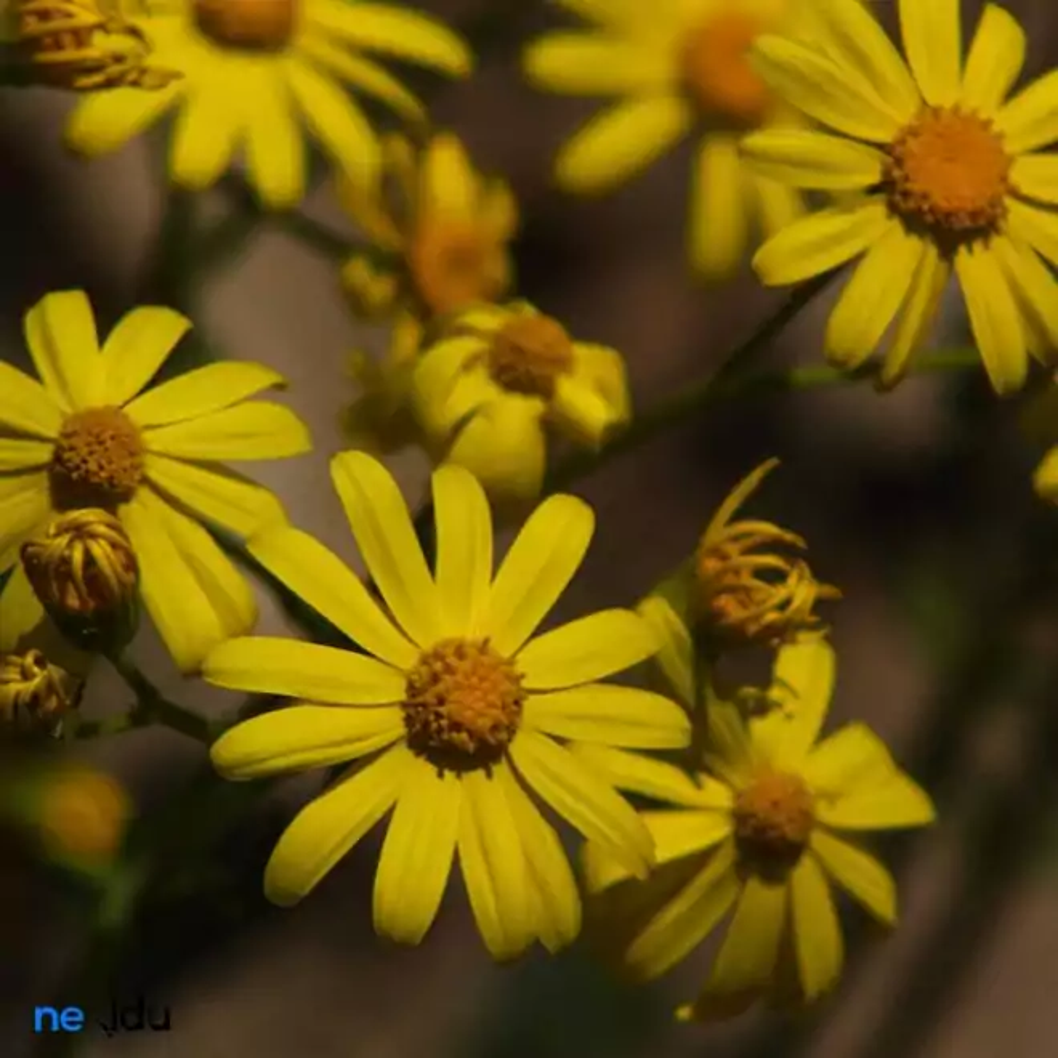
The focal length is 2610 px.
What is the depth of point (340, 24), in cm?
15.2
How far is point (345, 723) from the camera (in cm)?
12.4
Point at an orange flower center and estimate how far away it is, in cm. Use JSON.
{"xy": [462, 704], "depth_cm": 12.6}
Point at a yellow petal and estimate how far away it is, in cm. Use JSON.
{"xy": [303, 672], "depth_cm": 12.4}
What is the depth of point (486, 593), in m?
0.131
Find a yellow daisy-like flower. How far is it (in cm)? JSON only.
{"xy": [444, 712], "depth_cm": 12.5}
